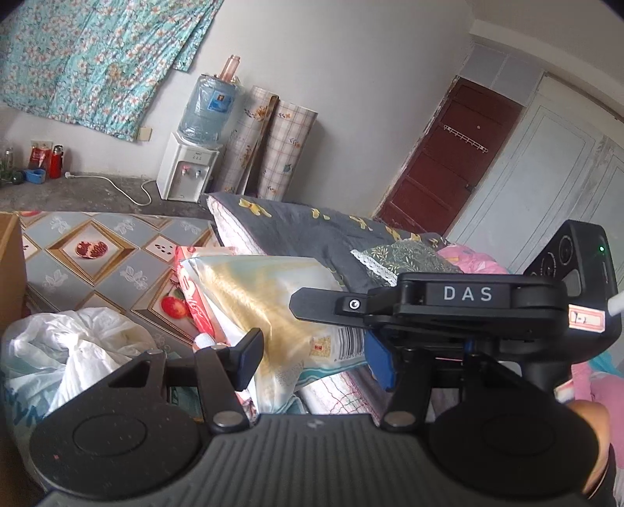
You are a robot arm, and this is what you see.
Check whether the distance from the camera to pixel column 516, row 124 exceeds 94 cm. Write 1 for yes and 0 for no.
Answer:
1
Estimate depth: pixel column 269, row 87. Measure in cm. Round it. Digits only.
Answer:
166
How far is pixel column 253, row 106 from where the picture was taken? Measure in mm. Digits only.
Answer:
1579
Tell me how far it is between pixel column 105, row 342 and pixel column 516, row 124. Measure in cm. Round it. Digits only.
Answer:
309
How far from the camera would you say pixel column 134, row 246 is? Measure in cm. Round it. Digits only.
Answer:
48
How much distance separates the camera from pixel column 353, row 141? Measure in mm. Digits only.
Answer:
2363
